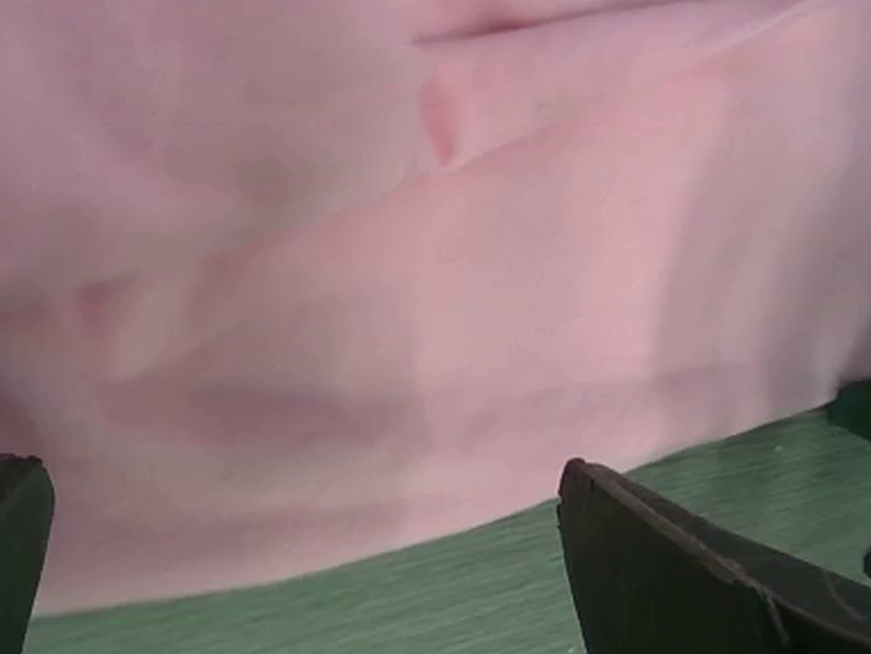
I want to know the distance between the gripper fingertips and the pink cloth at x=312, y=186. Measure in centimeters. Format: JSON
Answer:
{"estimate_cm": 5.9}
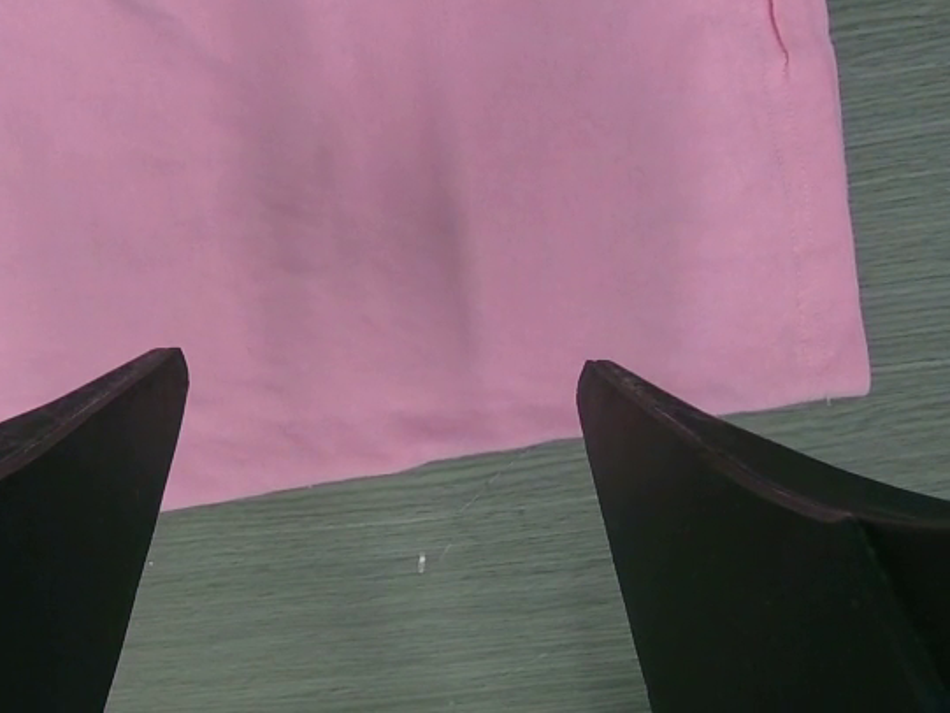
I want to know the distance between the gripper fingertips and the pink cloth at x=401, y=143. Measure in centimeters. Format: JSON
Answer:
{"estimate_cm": 11.6}
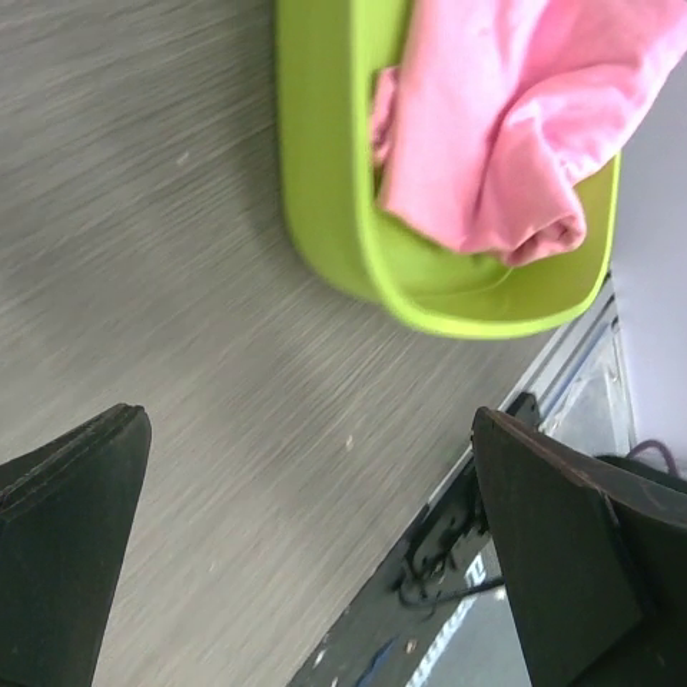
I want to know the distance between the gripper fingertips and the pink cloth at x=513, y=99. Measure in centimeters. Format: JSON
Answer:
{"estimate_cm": 33.7}
